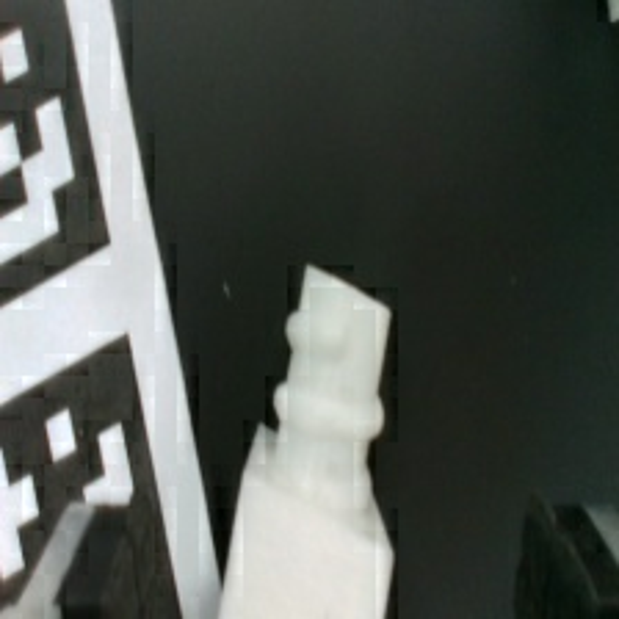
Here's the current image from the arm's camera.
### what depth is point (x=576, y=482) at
The camera is 11.5 centimetres from point (x=576, y=482).

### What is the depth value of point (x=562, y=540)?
Depth: 7.3 centimetres.

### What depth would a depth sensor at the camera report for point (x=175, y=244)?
About 11.2 centimetres.

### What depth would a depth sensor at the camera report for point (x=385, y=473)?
About 11.4 centimetres from the camera.

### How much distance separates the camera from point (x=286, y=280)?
11.3 centimetres.

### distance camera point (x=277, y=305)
Roughly 11.3 centimetres from the viewpoint.

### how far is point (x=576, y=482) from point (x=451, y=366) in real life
The distance is about 3.7 centimetres.

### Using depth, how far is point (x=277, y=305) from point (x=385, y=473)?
My estimate is 3.8 centimetres.

